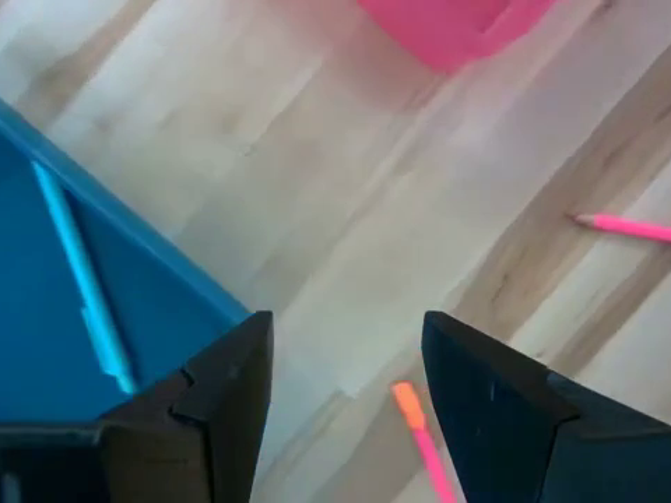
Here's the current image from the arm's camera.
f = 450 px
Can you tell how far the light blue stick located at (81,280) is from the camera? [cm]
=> I'd estimate 23 centimeters.
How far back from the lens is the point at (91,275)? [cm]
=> That's 23 centimeters.
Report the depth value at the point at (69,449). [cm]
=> Close to 3 centimeters.
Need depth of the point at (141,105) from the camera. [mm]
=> That's 236 millimeters.
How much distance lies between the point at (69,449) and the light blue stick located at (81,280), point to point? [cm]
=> My estimate is 23 centimeters.
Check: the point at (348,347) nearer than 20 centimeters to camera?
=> no
